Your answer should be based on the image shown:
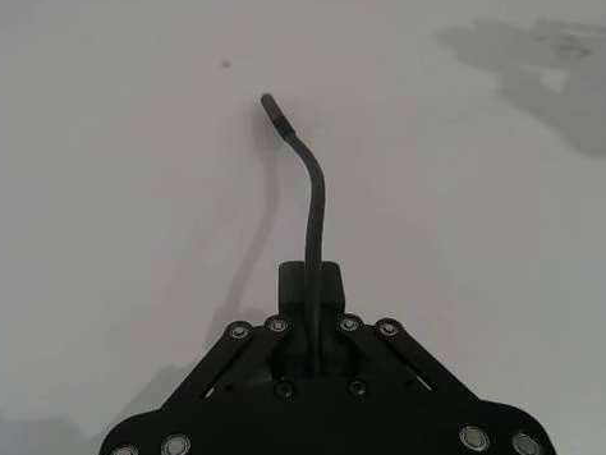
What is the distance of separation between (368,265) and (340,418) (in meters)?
0.145

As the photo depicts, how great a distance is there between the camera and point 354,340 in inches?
5.75

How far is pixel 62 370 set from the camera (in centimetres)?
22.5

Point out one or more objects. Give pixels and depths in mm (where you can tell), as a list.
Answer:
- small black plug (269, 104): 299 mm
- data cable (312, 207)

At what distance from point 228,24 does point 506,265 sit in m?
0.252

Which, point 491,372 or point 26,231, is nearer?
point 491,372

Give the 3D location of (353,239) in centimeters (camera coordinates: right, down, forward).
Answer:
(2.6, 0.6, 25.8)

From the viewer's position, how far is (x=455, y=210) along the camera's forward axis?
0.871 feet

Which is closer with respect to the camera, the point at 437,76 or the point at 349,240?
the point at 349,240

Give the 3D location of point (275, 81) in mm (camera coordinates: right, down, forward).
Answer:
(-18, -95, 328)

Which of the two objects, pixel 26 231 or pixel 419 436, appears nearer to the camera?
pixel 419 436

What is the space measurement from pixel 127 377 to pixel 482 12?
327mm

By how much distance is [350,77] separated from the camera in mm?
327

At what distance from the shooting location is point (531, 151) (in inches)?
11.22

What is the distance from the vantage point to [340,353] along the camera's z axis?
0.149 meters

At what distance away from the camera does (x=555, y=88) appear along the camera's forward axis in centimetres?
31.1

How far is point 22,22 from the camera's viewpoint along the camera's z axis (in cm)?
36.1
